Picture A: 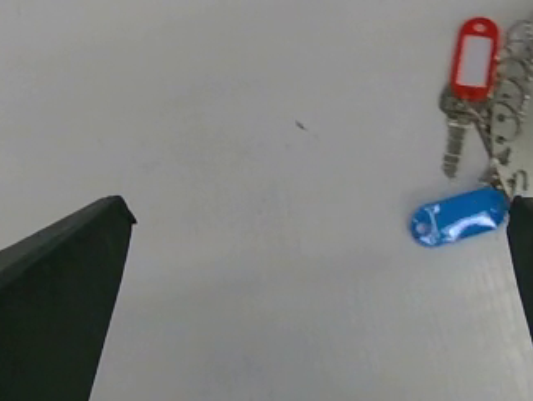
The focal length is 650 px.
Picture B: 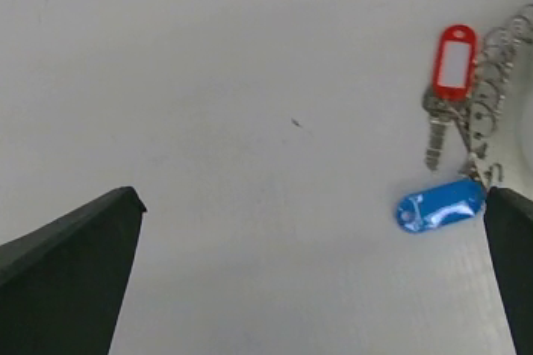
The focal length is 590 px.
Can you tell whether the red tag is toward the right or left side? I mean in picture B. Right
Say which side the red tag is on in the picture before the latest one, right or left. Right
